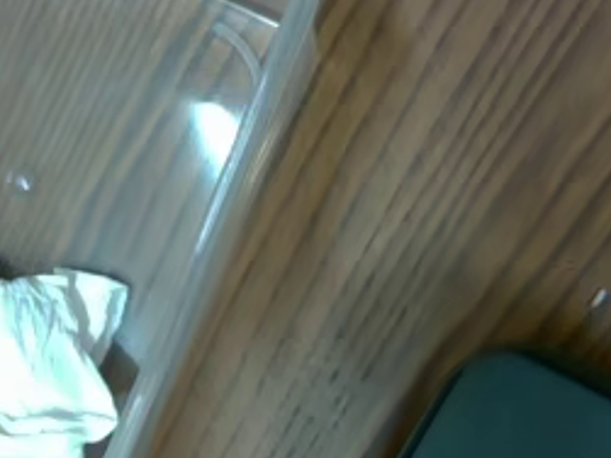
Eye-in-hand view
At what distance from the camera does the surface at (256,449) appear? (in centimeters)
27
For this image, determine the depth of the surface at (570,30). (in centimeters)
25
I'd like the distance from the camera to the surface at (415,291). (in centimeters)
26
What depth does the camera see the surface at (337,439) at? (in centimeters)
27
